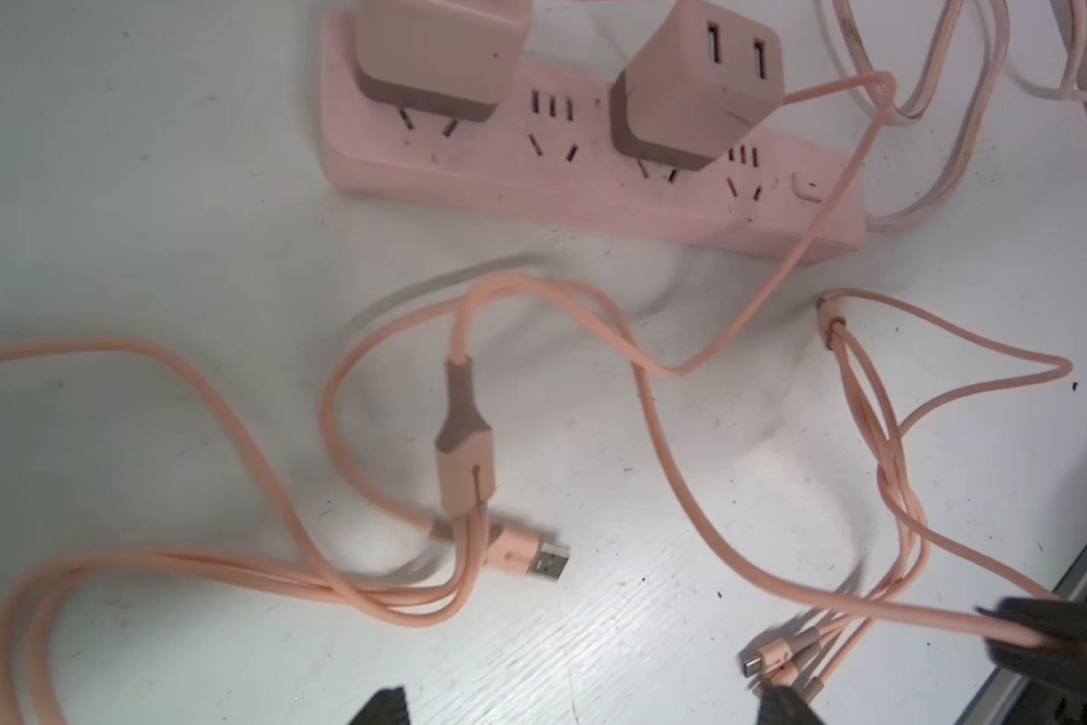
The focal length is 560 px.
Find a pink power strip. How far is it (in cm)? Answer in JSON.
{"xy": [534, 165], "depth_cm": 18.6}
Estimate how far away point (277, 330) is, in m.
0.172
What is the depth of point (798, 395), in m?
0.267
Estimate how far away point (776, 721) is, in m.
0.088
